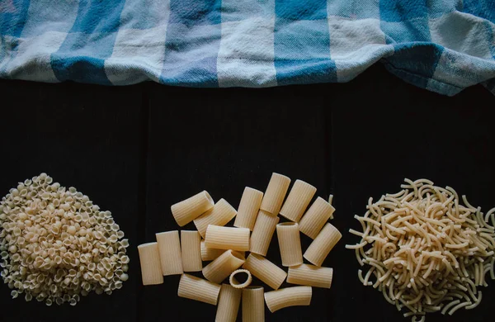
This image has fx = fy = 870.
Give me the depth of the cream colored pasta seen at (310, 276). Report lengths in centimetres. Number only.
87.5

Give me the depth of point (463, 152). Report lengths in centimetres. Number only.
89.6

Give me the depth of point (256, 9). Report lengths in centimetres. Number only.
90.9

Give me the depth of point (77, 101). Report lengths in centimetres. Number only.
92.4

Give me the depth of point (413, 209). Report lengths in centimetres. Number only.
87.0

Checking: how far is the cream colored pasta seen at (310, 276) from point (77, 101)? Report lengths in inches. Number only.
12.1

